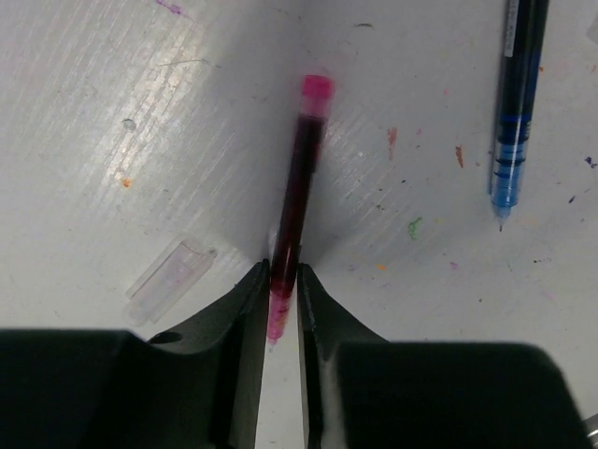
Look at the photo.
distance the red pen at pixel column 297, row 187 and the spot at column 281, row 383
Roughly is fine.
~118mm.
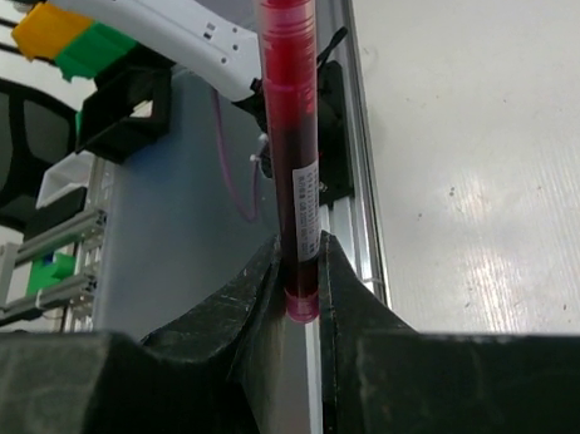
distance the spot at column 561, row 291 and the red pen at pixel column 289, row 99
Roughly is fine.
~394mm.
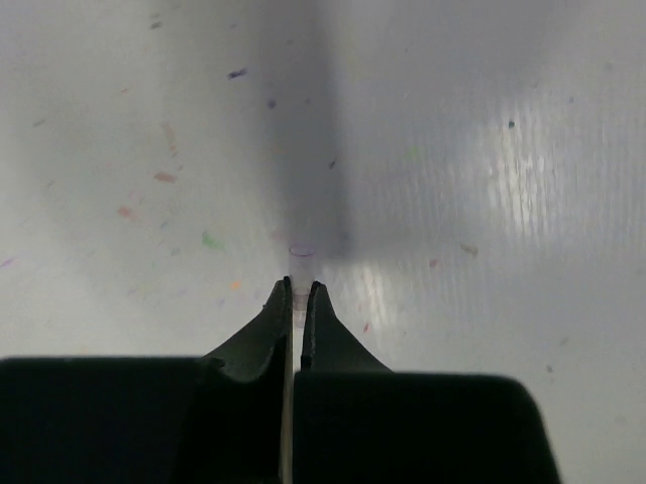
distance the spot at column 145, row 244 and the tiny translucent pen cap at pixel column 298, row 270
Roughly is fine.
~68mm.
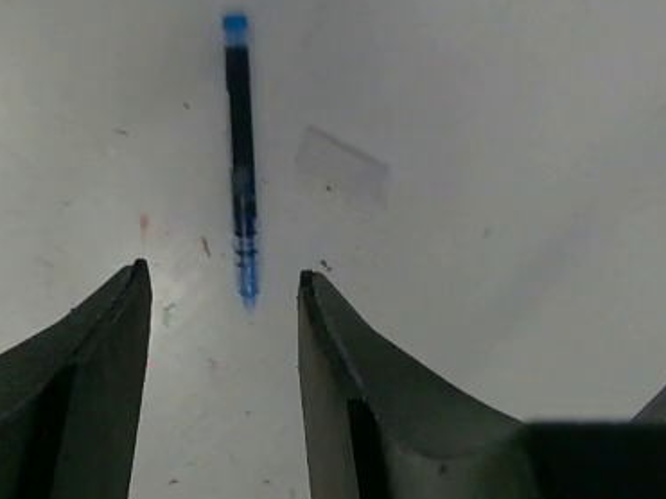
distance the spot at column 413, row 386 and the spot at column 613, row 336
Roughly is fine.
~305mm.
